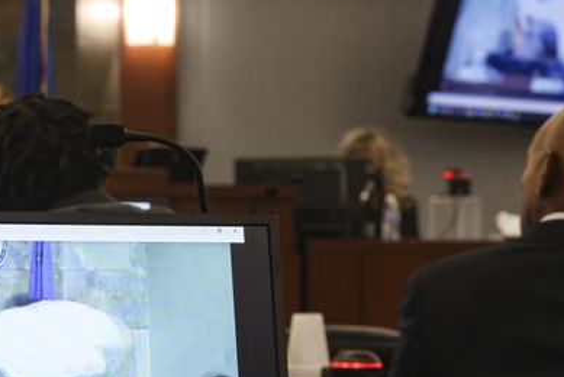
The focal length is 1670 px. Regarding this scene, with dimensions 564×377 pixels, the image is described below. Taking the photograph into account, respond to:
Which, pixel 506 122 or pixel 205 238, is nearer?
pixel 205 238

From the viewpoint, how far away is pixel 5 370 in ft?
5.06

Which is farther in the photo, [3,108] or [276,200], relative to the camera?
[276,200]

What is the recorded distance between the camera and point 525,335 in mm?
2683

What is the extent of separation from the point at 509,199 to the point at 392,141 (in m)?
0.86

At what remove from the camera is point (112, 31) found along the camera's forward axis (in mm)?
9144

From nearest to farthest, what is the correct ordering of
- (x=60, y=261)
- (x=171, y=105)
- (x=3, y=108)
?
(x=60, y=261) → (x=3, y=108) → (x=171, y=105)

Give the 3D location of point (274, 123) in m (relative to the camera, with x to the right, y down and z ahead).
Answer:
(-0.04, -0.37, 9.63)

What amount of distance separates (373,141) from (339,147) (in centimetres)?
70

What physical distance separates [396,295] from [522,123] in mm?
2475

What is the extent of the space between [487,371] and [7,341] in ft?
4.21

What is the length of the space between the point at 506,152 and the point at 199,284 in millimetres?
8649

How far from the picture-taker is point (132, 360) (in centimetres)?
160

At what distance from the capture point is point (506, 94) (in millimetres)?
9360

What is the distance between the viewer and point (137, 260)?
1618mm

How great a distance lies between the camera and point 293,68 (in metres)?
9.66

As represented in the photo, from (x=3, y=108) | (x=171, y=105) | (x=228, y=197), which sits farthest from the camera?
(x=171, y=105)

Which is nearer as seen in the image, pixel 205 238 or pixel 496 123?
pixel 205 238

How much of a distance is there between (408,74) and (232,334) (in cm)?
829

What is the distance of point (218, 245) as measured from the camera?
65.1 inches

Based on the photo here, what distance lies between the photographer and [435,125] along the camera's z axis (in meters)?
10.00

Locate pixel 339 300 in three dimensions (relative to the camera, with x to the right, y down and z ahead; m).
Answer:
(0.25, 0.48, 7.20)

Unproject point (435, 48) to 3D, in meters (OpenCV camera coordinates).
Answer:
(0.83, -0.76, 9.08)
